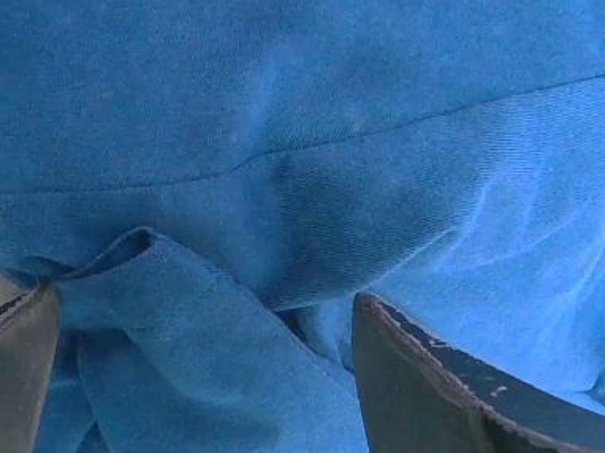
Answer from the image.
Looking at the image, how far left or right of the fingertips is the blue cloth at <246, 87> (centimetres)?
Right by 1.0cm
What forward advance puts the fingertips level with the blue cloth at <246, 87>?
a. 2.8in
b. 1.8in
b
